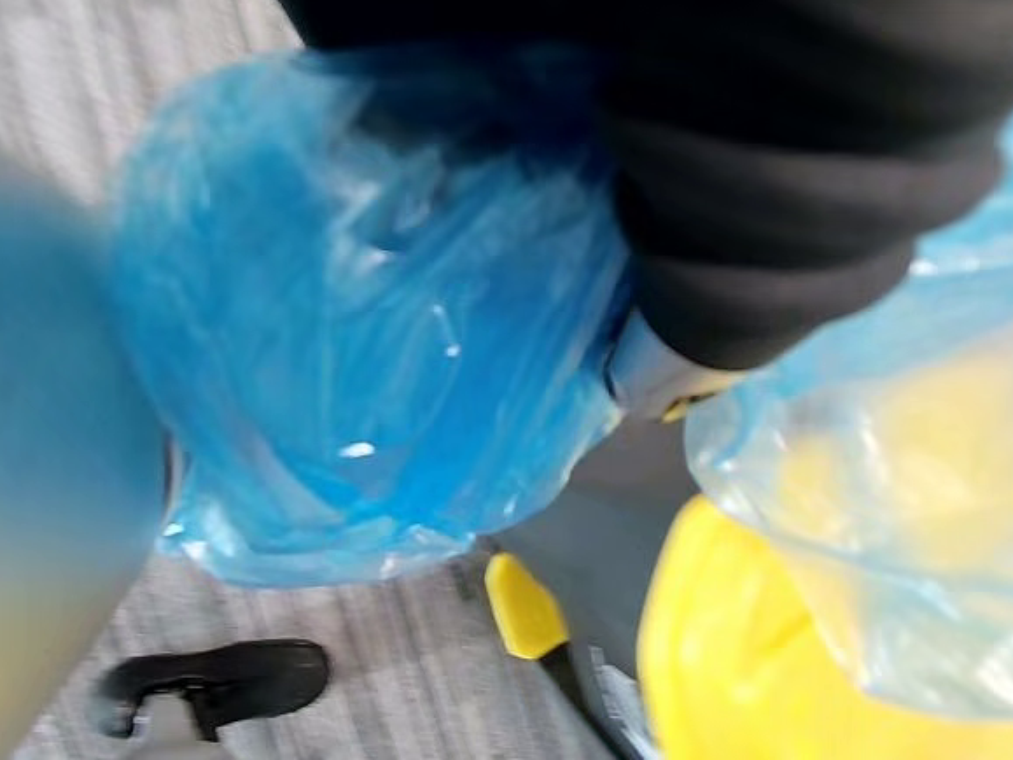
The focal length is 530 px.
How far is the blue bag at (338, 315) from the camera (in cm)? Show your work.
Physical span ≈ 7.8 cm
Endpoints: (126, 336), (617, 288)
Span in the image = √((617 − 126)² + (336 − 288)²) = 493 px
Depth = focal length × physical span / span in the image = 530 × 7.8 / 493 = 8.4 cm
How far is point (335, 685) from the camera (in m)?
0.56
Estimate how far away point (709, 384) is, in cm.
9.0
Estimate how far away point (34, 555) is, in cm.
7.1
